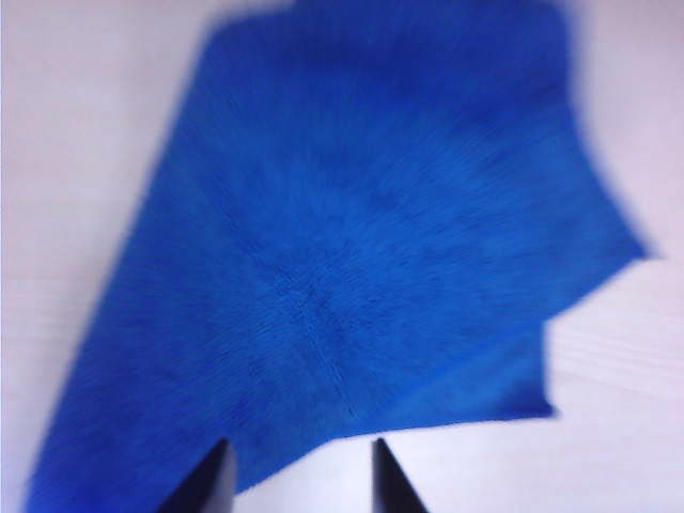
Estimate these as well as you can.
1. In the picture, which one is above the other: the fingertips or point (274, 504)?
The fingertips.
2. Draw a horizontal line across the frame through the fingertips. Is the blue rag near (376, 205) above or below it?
Above.
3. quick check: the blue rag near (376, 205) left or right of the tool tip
Right.
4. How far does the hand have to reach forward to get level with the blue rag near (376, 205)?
130 millimetres.
